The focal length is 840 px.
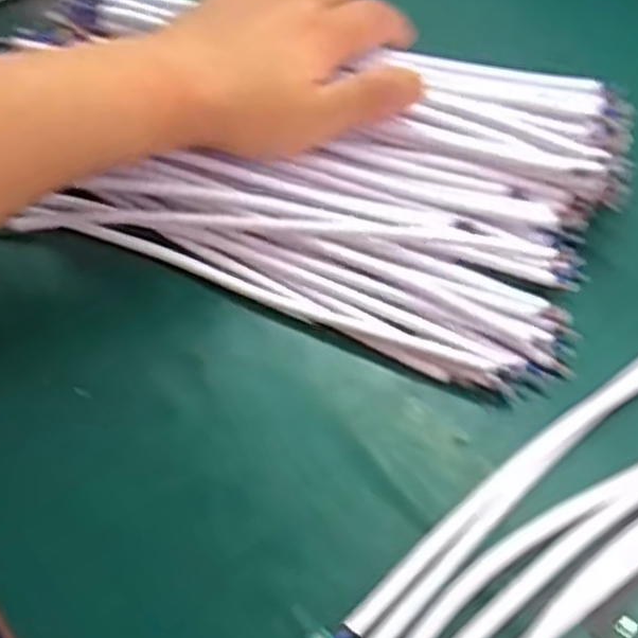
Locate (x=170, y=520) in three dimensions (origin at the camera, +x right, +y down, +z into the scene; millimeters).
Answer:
(-61, 85, 346)

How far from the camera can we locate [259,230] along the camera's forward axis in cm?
40.8

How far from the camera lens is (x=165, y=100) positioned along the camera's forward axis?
1.267 feet

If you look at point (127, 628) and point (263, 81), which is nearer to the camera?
point (127, 628)

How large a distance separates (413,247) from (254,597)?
173 mm

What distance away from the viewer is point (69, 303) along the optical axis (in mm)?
429

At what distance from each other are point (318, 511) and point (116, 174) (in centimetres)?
20.0

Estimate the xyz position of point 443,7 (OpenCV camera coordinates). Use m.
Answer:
(0.088, -0.212, 0.592)

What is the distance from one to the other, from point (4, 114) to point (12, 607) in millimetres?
199

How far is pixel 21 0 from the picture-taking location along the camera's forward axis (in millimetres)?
590

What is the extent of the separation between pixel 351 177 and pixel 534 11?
0.772ft

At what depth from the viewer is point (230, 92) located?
396 millimetres

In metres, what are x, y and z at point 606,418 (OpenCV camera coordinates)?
(0.124, 0.043, 0.350)

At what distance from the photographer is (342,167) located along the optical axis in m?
0.41

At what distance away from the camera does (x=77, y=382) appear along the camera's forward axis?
15.51 inches

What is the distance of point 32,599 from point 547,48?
1.468ft

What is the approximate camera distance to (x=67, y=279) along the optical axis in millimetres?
436

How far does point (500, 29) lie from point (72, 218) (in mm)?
312

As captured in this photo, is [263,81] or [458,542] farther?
[263,81]

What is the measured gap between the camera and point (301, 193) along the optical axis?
405 mm
